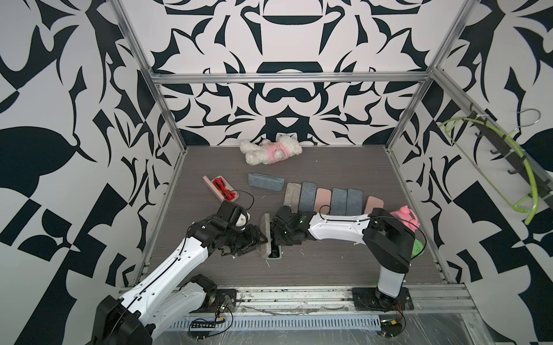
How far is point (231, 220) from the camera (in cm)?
62.6
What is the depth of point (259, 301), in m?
0.765
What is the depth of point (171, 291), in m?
0.468
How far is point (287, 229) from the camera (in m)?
0.696
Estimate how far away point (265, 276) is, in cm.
80.7
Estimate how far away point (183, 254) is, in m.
0.501
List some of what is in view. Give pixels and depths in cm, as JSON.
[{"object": "pink case thin glasses", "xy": [323, 195], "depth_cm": 99.4}, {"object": "empty grey teal case", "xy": [262, 181], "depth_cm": 99.9}, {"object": "teal case yellow glasses", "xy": [293, 193], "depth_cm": 99.5}, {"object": "grey case white glasses", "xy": [308, 189], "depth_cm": 101.2}, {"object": "white pink plush toy", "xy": [265, 153], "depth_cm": 107.1}, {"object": "black connector with cables", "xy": [196, 324], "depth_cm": 73.5}]
